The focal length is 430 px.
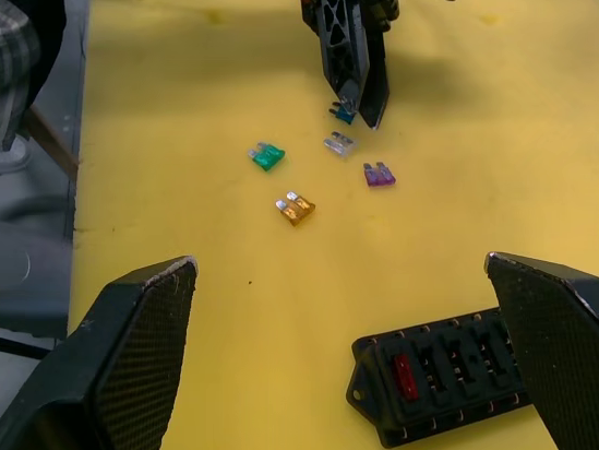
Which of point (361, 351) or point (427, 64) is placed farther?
point (427, 64)

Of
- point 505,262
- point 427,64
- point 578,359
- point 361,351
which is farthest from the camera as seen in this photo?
point 427,64

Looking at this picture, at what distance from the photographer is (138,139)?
0.270 metres

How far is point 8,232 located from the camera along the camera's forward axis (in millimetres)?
379

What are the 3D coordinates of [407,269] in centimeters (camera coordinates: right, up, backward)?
(6.3, -2.6, -25.1)

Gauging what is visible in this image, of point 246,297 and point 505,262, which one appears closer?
point 505,262

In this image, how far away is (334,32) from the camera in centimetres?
29.6

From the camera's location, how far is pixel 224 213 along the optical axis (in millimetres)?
251

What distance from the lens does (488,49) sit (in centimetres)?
38.5

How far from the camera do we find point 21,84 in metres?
0.619

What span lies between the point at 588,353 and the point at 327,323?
0.164 meters

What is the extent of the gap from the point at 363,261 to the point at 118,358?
7.78 inches

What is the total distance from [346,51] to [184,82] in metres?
0.114

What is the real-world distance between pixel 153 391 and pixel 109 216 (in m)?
0.186

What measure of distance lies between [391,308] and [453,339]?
4.3 cm

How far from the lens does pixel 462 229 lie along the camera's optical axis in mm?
274

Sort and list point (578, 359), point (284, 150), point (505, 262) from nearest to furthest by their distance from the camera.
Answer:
point (578, 359)
point (505, 262)
point (284, 150)

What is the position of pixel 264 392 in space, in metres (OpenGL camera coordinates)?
(-0.017, -0.079, -0.202)

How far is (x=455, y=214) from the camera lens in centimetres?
28.0

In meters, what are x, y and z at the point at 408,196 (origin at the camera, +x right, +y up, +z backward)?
(0.072, 0.019, -0.281)

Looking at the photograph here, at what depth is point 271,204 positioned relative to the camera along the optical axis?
25.9cm

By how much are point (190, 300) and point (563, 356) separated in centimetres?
7.7

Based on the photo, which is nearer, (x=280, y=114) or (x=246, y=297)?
(x=246, y=297)
